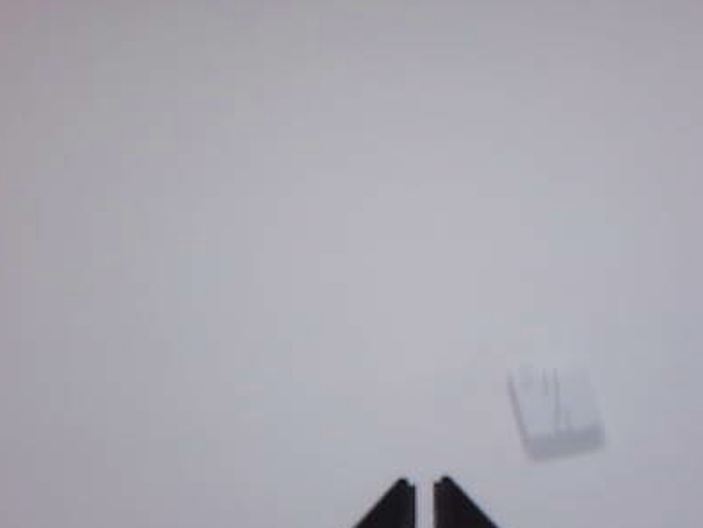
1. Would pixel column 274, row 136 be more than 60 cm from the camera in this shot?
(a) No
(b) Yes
(b) Yes
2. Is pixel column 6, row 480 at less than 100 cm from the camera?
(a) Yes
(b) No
(a) Yes
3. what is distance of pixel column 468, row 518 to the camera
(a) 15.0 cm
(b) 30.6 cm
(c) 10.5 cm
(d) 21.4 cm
(c) 10.5 cm
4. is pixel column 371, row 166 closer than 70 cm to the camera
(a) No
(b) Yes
(a) No
